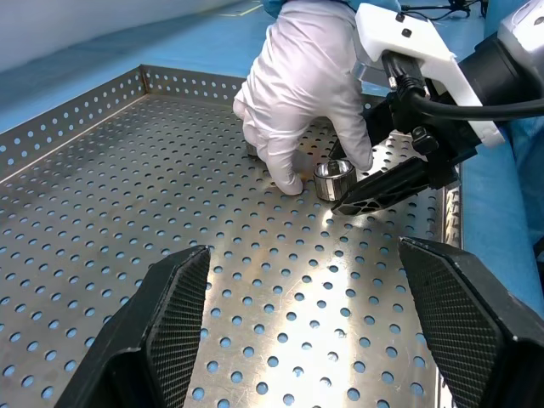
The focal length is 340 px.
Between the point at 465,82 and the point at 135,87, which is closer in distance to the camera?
the point at 465,82

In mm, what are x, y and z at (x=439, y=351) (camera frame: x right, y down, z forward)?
(41, 36, 82)

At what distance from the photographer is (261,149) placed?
0.279 meters

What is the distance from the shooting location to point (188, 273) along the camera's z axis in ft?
0.280

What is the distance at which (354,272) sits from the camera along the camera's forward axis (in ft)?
0.749

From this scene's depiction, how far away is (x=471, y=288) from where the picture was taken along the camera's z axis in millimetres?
70

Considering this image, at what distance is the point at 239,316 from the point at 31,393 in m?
0.117

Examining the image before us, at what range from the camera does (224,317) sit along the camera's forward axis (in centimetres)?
20.6

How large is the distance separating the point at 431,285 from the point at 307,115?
0.623ft

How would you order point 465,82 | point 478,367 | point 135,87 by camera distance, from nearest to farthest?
point 478,367, point 465,82, point 135,87

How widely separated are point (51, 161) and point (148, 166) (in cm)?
10.5

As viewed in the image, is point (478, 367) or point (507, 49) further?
point (507, 49)

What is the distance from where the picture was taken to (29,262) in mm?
243

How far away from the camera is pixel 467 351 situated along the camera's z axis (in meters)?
0.069

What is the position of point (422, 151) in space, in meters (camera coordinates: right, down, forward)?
(0.092, -0.034, 0.204)

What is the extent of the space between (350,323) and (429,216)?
117mm

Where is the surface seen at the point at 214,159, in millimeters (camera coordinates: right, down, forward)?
(-57, -48, 331)

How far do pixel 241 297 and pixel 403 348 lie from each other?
0.101m

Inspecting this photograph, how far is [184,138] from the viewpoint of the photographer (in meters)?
0.361

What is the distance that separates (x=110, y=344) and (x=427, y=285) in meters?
0.076

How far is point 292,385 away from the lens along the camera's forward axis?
177 millimetres

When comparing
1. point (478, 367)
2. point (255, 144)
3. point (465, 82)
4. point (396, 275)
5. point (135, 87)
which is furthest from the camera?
point (135, 87)
